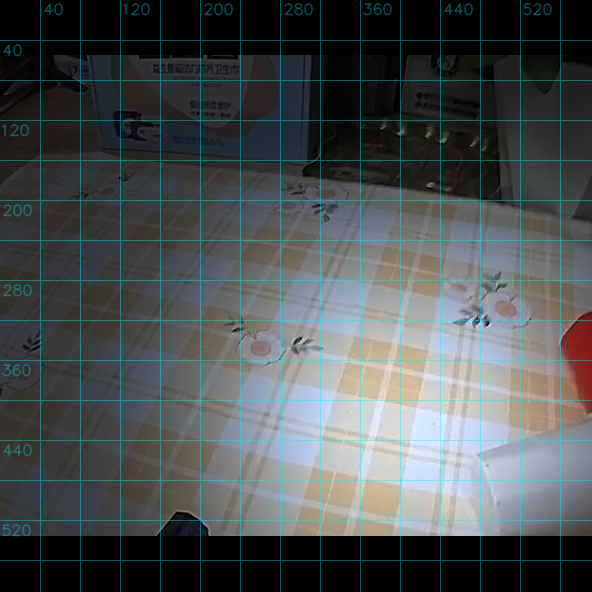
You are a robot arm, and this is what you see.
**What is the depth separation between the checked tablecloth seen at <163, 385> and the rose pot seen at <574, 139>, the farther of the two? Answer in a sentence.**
The rose pot seen at <574, 139> is farther by 6.1 cm.

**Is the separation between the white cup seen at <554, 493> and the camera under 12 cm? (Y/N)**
N

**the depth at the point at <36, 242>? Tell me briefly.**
Roughly 44.6 cm from the viewpoint.

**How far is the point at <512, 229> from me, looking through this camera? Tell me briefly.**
Roughly 43.5 cm from the viewpoint.

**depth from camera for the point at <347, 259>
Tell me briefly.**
Estimated at 41.2 cm.

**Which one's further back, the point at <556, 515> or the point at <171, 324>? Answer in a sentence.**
It's the point at <171, 324>.

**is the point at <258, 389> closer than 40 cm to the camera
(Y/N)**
Y

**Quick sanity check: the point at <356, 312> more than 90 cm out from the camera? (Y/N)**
N

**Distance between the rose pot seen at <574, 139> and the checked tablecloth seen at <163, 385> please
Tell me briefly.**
Looks like 34.8 cm.

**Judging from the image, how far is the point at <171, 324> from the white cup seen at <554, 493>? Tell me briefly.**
roughly 25.6 cm

